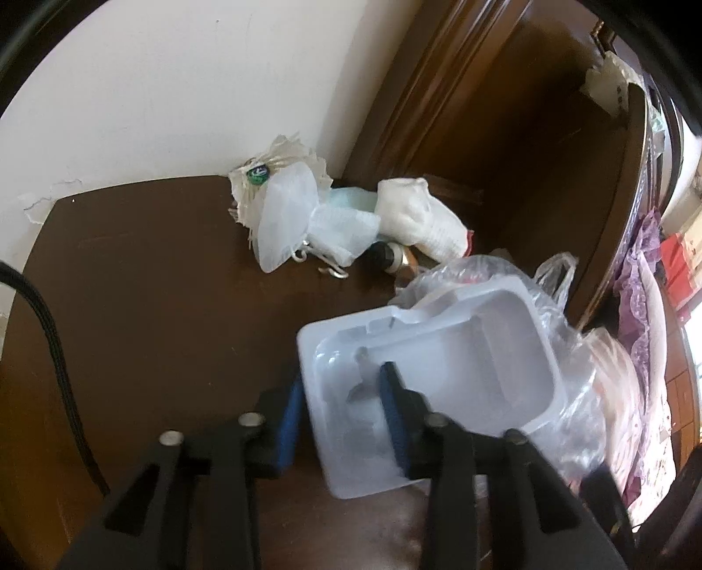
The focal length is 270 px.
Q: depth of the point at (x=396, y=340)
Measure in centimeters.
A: Its depth is about 12.0 cm.
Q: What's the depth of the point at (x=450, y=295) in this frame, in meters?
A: Roughly 0.108 m.
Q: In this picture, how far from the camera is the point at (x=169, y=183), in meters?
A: Roughly 0.173 m.
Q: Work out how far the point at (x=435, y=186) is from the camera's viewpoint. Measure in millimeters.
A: 240 mm, roughly.
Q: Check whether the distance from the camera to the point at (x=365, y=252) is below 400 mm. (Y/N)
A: Y
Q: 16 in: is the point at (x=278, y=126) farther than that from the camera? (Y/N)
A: N
